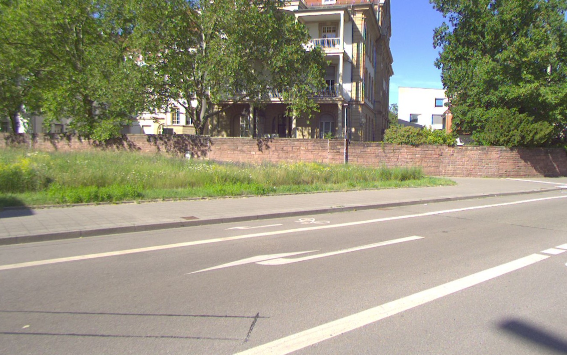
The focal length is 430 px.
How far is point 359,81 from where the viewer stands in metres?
41.4

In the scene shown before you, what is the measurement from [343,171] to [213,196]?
7.87 meters

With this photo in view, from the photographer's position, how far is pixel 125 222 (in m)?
9.02

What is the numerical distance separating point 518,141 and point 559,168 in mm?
6549

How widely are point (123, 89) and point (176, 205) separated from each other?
68.0 ft

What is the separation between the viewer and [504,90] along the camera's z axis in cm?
3155

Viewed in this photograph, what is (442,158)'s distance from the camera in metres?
29.8

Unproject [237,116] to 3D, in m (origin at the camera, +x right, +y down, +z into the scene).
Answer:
(-4.87, -6.33, 46.03)

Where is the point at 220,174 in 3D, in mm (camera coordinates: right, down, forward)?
(-2241, -99, 15446)

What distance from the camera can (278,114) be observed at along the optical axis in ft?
146

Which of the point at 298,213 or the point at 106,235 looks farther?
the point at 298,213

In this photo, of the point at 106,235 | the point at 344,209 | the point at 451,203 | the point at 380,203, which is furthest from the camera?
the point at 451,203

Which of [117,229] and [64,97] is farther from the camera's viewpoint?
[64,97]

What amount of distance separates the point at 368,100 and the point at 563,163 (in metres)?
19.5

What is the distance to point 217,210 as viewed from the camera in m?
10.8

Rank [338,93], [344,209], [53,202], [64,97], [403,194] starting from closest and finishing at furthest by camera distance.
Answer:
[53,202], [344,209], [403,194], [64,97], [338,93]

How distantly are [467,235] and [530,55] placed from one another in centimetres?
2811

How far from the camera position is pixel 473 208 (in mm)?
13132

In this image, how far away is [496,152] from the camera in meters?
30.8

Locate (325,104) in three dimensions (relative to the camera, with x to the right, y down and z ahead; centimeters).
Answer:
(422, -705, 4260)

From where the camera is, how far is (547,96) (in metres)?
30.0

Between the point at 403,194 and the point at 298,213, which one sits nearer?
the point at 298,213

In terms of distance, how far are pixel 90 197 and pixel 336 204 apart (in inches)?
264
